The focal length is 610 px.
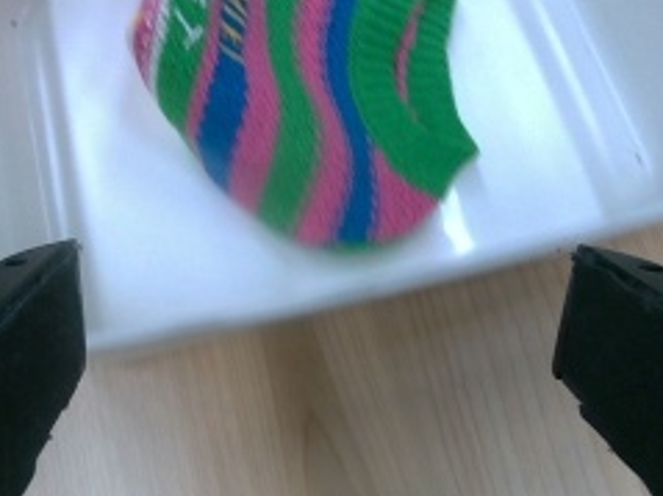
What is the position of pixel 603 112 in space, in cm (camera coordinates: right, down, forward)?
(11.7, -5.9, 27.9)

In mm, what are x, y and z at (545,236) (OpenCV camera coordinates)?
(86, -5, 258)

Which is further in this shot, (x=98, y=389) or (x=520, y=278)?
(x=520, y=278)

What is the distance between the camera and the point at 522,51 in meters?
0.284

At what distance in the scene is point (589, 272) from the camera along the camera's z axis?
0.301ft

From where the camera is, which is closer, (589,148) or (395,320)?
(395,320)

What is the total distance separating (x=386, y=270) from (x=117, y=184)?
117 millimetres

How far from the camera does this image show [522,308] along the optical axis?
0.250 meters

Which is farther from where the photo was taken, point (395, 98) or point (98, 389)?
point (395, 98)

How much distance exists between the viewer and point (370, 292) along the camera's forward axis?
0.794ft

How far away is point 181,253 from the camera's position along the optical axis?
0.239 metres

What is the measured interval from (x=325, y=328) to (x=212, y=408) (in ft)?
0.175

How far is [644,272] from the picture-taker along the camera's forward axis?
88mm

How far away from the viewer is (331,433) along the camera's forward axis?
227 mm

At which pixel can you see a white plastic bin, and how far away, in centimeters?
(6, 178), 22.3 centimeters

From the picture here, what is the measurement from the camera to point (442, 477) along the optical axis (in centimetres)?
22.7

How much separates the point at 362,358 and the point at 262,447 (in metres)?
0.050

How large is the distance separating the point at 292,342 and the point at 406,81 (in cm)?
11.9

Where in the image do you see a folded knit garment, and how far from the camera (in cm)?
(303,84), 23.3 cm
